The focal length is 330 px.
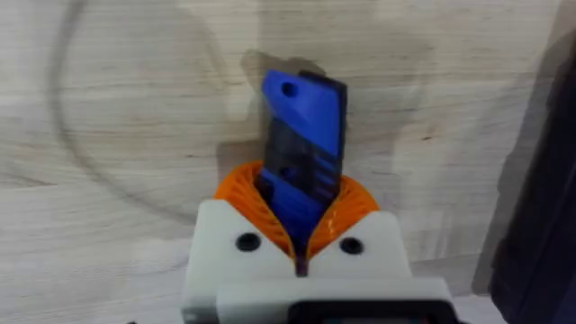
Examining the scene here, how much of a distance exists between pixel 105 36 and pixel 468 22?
19.2cm

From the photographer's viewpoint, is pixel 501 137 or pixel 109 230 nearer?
pixel 109 230

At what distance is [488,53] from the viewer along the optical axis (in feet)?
0.64

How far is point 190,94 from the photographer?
0.578 feet

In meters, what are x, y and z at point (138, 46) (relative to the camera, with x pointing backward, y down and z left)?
(-0.163, -0.055, 0.076)

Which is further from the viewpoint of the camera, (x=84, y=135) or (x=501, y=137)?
(x=501, y=137)

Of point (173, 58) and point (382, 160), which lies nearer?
point (173, 58)

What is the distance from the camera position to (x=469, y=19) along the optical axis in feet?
0.61

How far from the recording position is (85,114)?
17.1 cm

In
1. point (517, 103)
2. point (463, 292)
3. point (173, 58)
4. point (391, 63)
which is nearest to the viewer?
point (173, 58)

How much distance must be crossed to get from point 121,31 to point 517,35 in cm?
21.9

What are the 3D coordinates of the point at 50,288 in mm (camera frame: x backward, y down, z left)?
(-210, 84, 154)

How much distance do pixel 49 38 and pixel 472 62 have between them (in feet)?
0.74

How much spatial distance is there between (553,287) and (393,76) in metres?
0.18

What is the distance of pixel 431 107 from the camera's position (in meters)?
0.20

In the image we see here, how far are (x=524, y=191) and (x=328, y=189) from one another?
16.8 cm

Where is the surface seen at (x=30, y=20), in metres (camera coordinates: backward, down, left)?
(-0.151, -0.063, 0.120)

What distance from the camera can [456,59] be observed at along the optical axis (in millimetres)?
194

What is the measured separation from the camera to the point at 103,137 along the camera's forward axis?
0.582 ft

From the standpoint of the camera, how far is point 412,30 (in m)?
0.18

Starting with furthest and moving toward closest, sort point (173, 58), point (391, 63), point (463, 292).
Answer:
point (463, 292) > point (391, 63) > point (173, 58)

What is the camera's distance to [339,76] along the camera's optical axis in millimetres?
186

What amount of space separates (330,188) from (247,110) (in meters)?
0.06
